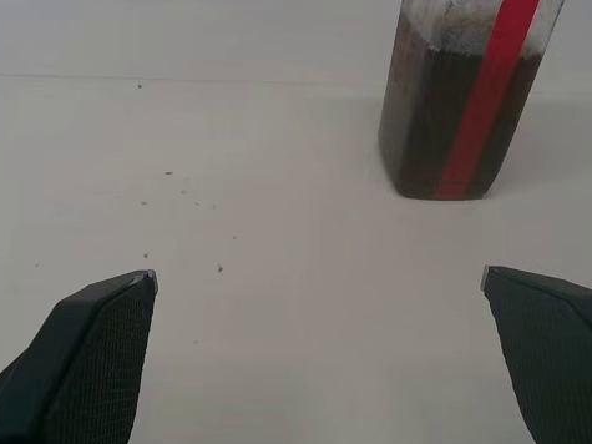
Q: distance from camera to the drink located at <431, 126> (centimeters)?
A: 18.7 centimetres
Q: distance from camera to the point at <16, 377> (centimeters)?
A: 6.2 centimetres
Q: distance from camera to the point at <469, 149> (centimeters)?
A: 19.3 centimetres
Q: distance from camera to the point at <363, 327> (centimeters)?
A: 15.0 centimetres
